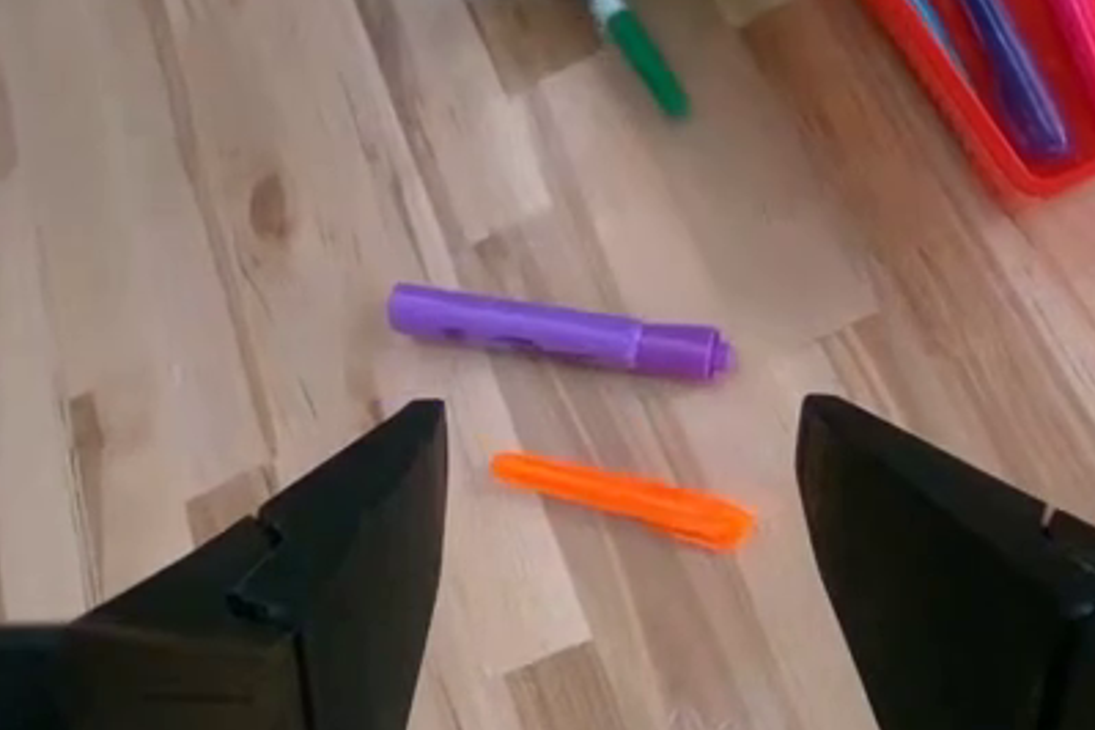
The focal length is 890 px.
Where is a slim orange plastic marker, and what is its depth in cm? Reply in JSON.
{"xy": [621, 503], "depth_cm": 28.3}
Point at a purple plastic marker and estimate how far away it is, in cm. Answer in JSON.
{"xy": [555, 336], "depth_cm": 29.9}
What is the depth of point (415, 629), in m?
0.090
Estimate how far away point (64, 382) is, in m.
0.374
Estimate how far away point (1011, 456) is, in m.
0.262
